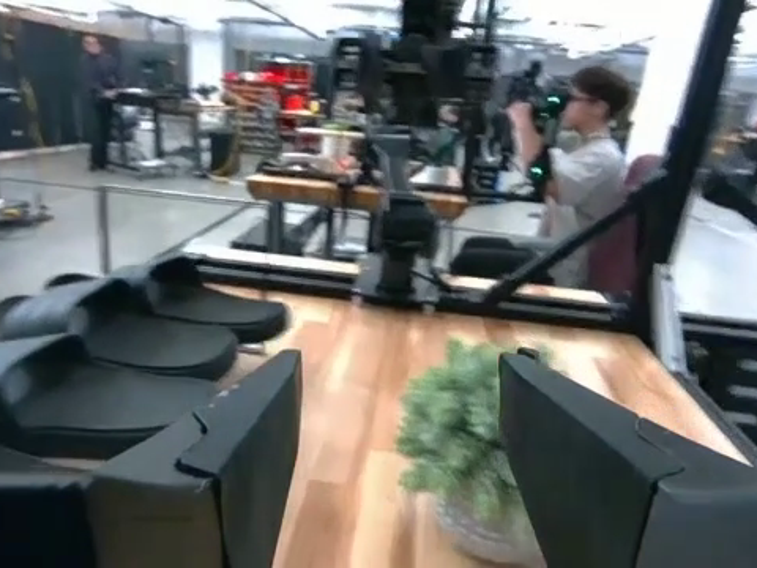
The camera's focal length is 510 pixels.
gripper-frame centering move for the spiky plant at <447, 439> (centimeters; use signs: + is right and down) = 4.5, 15.0
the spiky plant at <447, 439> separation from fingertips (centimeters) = 23.9
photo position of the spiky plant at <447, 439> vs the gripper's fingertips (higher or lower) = lower
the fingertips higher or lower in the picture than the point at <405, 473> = higher
